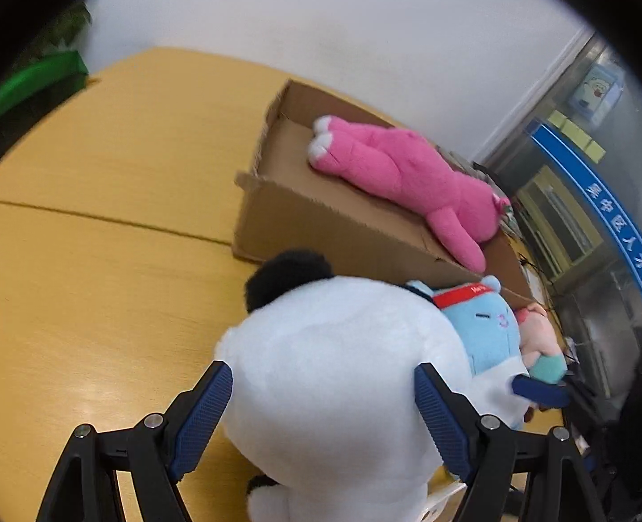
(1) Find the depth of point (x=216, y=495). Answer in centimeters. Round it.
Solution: 13 centimeters
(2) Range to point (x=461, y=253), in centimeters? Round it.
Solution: 40 centimeters
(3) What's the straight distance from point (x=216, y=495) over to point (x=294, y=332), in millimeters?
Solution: 141 millimeters
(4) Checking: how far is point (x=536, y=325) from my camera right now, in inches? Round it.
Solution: 12 inches
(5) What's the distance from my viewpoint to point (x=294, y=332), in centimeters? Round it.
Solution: 12 centimeters
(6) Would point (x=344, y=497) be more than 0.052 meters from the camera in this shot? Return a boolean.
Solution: True
